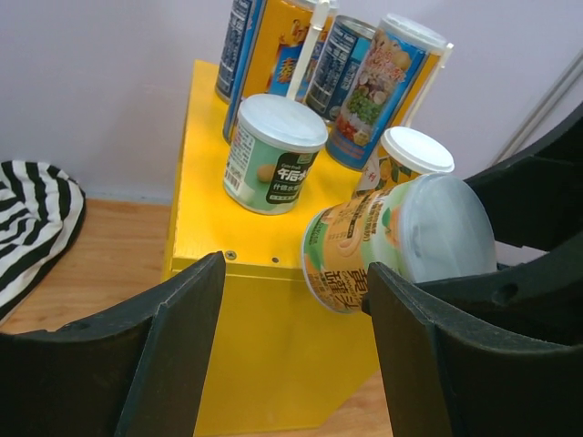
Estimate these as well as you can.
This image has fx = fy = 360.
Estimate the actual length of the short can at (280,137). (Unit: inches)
4 inches.

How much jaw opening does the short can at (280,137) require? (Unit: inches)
2 inches.

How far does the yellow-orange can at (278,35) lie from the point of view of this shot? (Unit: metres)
0.27 metres.

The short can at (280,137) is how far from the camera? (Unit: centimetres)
24 centimetres.

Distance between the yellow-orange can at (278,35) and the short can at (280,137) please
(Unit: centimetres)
9 centimetres.

